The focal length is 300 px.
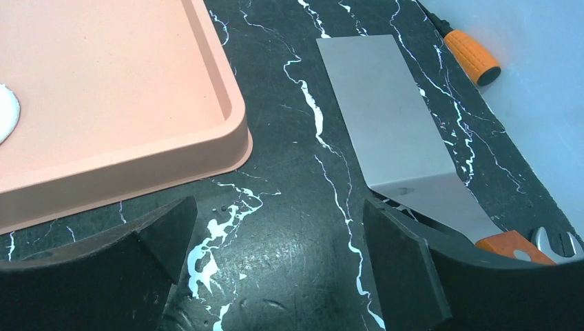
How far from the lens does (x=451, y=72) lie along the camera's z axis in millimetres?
254

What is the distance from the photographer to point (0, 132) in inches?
6.05

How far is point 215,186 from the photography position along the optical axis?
0.181m

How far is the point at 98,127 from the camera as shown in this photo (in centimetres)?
16.7

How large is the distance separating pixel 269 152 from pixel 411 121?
0.363 feet

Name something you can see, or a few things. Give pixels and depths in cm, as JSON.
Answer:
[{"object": "flat scraper", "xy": [392, 116], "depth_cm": 22.3}]

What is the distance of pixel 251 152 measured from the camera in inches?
7.55

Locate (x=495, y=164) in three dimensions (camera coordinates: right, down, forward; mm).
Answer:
(150, -3, 219)

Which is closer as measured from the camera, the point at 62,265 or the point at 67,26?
the point at 62,265

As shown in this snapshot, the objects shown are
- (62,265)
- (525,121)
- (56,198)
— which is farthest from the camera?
(525,121)

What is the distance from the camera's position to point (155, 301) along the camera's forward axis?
0.104m

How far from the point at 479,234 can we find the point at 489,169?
60 mm

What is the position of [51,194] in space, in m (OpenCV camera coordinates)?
(-0.117, 0.013, 0.144)

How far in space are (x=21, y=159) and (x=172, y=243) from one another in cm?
10.4

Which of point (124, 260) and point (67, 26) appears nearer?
point (124, 260)

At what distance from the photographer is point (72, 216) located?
0.162 metres

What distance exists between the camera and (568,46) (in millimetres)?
216

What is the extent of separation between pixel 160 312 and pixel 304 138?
13.3 centimetres
